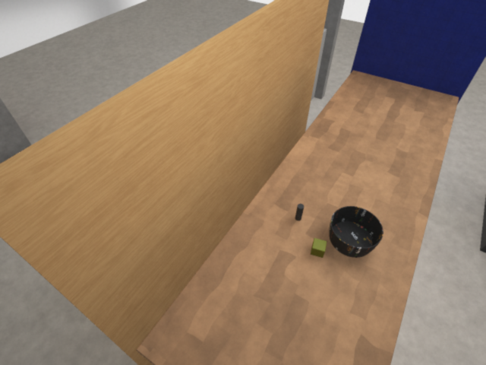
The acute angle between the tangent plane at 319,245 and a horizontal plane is 1°.
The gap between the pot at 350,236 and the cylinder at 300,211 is 9.2 cm.
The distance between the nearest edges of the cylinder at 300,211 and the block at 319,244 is 9.8 cm.
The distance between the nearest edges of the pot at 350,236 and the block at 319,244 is 2.1 cm.
